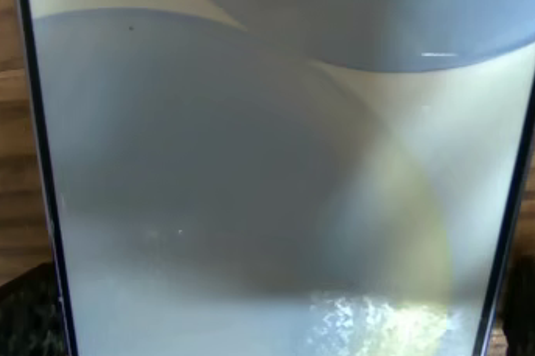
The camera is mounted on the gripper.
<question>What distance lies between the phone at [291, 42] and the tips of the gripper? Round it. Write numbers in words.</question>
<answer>five centimetres</answer>
